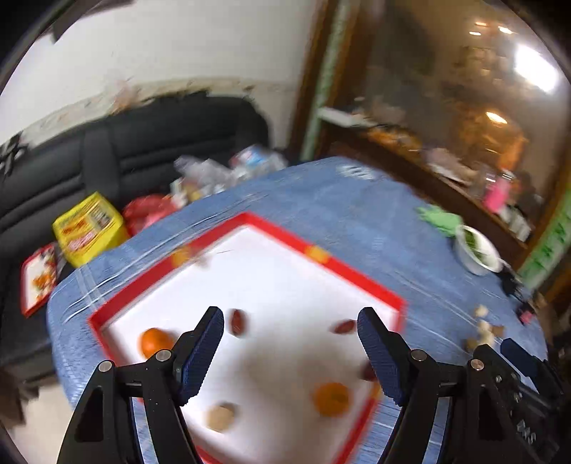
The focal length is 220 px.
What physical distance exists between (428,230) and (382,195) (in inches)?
5.96

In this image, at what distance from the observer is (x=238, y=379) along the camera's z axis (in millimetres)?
170

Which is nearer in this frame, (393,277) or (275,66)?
(393,277)

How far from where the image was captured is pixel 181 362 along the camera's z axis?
67 mm

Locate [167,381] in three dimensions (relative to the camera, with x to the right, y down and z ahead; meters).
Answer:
(-0.042, 0.045, 0.060)

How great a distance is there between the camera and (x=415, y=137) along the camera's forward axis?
0.834m

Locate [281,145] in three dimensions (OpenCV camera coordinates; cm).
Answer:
(-3.5, -79.4, 146.8)

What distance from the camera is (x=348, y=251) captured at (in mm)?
339

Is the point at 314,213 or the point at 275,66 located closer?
the point at 314,213

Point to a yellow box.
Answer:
(89,228)

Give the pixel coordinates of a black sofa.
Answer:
[107, 161]

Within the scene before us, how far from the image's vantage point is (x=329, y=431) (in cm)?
14.6

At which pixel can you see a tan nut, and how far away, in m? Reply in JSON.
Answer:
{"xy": [220, 418], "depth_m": 0.131}

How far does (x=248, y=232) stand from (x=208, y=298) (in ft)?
0.412

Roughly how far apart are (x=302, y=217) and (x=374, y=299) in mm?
183

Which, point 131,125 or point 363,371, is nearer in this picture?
point 363,371

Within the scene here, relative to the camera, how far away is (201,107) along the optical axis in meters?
0.862

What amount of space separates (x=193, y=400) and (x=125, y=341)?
9.0cm

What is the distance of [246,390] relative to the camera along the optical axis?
0.164 m

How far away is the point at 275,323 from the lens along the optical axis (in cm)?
22.1
